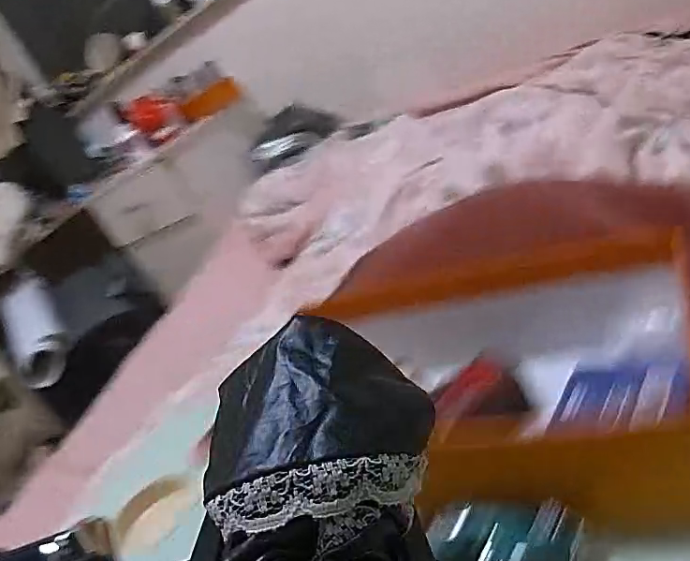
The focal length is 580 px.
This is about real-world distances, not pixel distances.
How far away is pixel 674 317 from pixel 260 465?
258 millimetres

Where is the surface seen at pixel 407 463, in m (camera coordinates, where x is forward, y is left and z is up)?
(0.100, -0.012, -0.033)

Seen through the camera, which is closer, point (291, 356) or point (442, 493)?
point (291, 356)

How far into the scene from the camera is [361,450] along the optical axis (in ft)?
0.316

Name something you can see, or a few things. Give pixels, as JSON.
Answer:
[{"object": "box", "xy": [590, 457]}, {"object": "white lace band", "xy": [320, 486]}]

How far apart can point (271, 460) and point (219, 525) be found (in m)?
0.015

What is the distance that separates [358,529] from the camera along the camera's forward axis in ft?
0.300

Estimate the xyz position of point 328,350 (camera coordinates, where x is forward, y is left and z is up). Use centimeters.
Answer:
(10.7, 0.3, -1.3)

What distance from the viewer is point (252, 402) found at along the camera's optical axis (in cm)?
10.4

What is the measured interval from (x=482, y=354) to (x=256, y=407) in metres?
0.264

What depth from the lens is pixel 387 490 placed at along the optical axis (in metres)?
0.096

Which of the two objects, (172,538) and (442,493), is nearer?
(442,493)

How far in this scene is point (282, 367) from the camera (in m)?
0.105

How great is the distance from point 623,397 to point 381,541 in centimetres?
21.0

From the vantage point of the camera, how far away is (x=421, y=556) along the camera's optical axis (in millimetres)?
89

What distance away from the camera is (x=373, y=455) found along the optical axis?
97 mm

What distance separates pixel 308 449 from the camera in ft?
0.313

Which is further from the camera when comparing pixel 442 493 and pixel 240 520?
pixel 442 493
